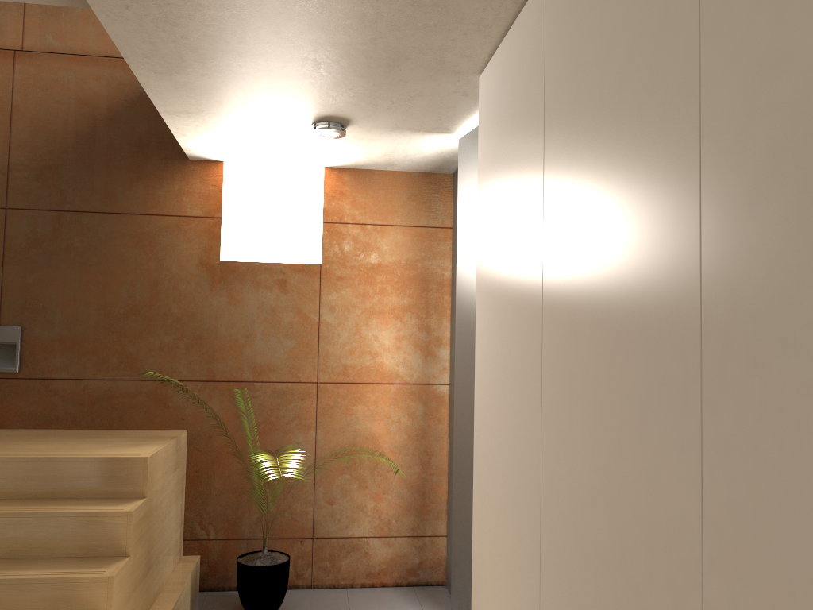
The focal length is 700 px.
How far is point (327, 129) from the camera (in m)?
3.494
